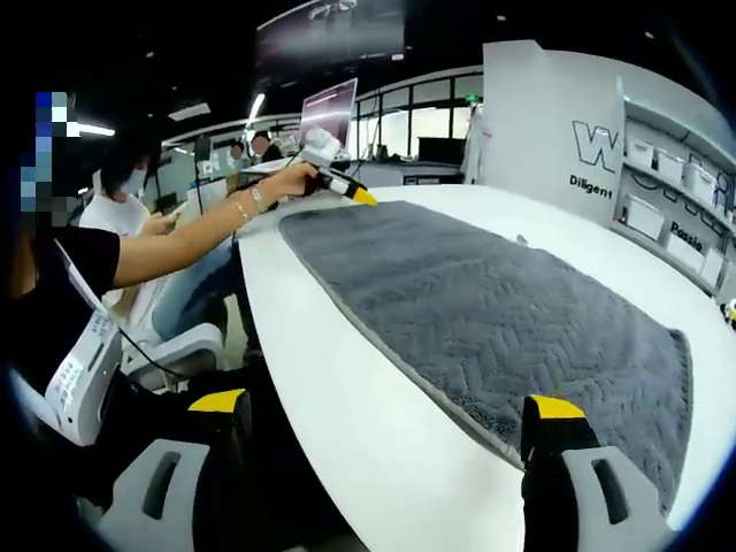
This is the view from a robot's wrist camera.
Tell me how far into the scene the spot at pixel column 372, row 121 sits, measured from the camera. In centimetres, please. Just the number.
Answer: 463.4
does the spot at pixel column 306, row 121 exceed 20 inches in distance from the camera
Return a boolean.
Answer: True
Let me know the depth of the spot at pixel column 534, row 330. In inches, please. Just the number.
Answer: 7.3
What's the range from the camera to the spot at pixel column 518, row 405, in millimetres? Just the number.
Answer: 126
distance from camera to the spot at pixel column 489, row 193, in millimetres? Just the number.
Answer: 917
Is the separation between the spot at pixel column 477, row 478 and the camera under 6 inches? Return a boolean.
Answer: True
